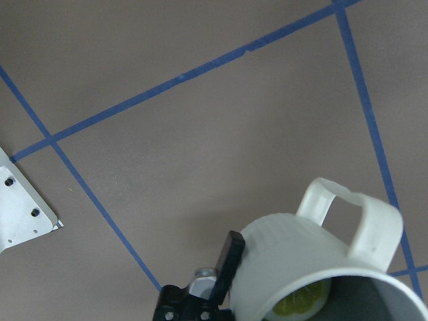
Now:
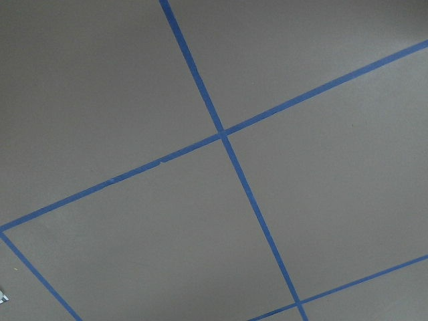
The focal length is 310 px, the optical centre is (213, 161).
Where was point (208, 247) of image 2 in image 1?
[298, 180]
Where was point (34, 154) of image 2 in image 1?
[90, 38]
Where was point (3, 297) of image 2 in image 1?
[57, 222]
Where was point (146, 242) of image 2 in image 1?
[219, 167]
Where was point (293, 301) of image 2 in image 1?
[406, 267]
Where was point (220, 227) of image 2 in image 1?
[318, 152]
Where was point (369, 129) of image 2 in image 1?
out of view
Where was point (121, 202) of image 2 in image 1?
[191, 109]
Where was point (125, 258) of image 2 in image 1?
[192, 186]
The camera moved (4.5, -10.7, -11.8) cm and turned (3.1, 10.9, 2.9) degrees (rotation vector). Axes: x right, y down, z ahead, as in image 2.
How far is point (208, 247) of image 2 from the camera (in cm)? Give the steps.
Same point in image 1: (298, 180)
Lens distortion: small
With the camera's turn undone = (298, 180) rotated by (-3.1, -10.9, -2.9) degrees = (239, 193)
Disparity in y = 193 - 247 = -54 px
Pixels from centre = 193 - 161 = 32 px
Depth = (focal length · move down - pixels from centre · move ahead) / disparity = (310 · (-10.7) - 32 · (-11.8)) / (-54) = (-3317 - (-377.6)) / (-54) = -2939.4 / (-54) = 54.4 cm
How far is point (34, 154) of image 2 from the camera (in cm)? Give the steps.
Same point in image 1: (90, 38)
Lens distortion: small
With the camera's turn undone = (90, 38) rotated by (-3.1, -10.9, -2.9) degrees = (12, 54)
Disparity in y = 54 - 154 = -100 px
Pixels from centre = 54 - 161 = -107 px
Depth = (focal length · move down - pixels from centre · move ahead) / disparity = (310 · (-10.7) - (-107) · (-11.8)) / (-100) = (-3317 - 1262.6) / (-100) = -4579.6 / (-100) = 45.8 cm
